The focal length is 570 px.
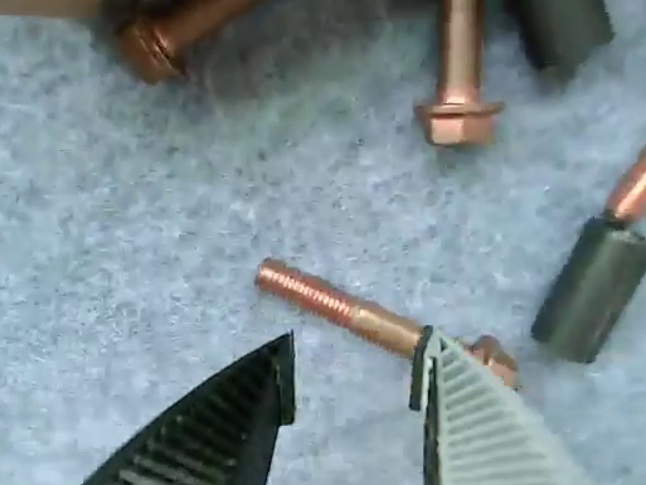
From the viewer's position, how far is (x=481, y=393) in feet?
0.341

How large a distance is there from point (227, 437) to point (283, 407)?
2.3cm

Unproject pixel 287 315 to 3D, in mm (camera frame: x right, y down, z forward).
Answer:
(-10, 20, 156)

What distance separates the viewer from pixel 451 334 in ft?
0.515

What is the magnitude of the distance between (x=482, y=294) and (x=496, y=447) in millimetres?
67

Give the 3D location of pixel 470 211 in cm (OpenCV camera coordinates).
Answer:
(3.7, -0.8, 14.5)

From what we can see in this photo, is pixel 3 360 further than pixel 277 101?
Yes

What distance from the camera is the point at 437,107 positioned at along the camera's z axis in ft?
0.405

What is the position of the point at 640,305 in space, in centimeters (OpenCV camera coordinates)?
(8.5, 1.7, 15.4)

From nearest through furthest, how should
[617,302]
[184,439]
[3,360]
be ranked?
[184,439], [617,302], [3,360]

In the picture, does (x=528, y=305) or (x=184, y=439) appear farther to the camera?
(x=528, y=305)

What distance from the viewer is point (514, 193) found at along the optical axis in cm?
14.3

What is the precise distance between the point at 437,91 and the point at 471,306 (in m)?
0.058

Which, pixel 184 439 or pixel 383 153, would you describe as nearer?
pixel 184 439

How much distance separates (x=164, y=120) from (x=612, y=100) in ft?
0.349

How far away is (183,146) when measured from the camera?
0.463ft

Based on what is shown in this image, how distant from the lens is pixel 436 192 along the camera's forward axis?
0.143 meters

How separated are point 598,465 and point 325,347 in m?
0.092

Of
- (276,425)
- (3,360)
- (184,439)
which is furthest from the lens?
(3,360)

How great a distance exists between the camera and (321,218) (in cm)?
14.6

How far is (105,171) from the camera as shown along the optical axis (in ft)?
0.471

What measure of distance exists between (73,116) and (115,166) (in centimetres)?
1.5

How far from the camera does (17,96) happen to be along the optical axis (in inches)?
5.43
